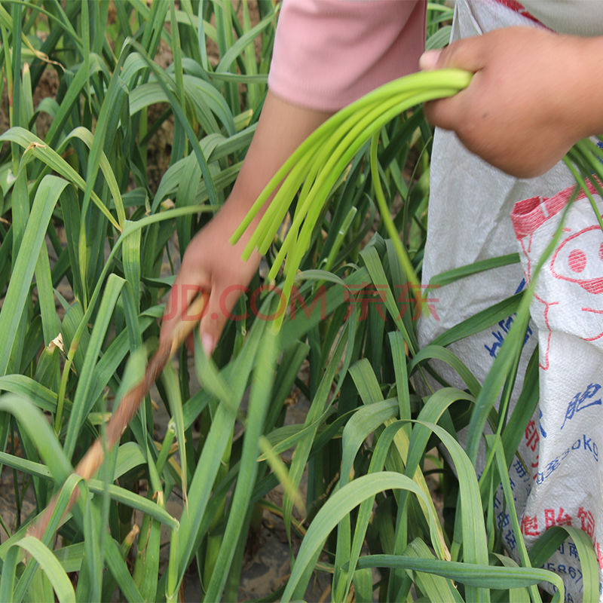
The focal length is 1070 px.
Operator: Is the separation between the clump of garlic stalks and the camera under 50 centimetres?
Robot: No
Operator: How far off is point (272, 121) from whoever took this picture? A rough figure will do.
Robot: 101 centimetres or so.
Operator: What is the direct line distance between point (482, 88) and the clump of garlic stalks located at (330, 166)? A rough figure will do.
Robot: Close to 13 centimetres.
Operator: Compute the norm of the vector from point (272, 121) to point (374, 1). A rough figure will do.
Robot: 15 centimetres
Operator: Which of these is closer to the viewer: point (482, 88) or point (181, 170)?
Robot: That's point (482, 88).
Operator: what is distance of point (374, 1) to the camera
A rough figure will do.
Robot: Approximately 96 centimetres.
